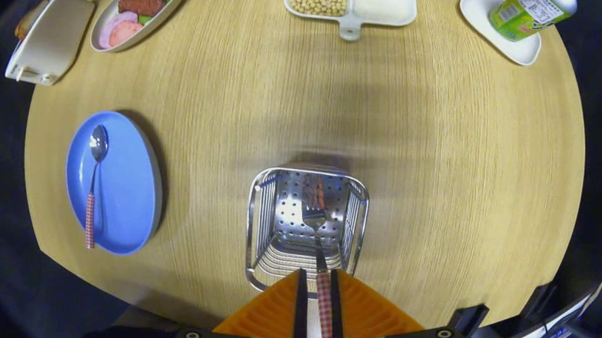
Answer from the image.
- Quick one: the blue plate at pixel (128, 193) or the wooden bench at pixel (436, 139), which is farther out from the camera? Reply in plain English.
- Depth comparison of the wooden bench at pixel (436, 139) and the blue plate at pixel (128, 193): the farther is the blue plate.
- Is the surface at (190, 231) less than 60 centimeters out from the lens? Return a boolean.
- True
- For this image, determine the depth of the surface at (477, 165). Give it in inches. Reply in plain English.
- The surface at (477, 165) has a depth from the camera of 9.0 inches.
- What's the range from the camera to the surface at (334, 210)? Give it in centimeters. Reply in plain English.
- The range from the camera to the surface at (334, 210) is 23.3 centimeters.
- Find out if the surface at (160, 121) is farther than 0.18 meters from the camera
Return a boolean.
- True
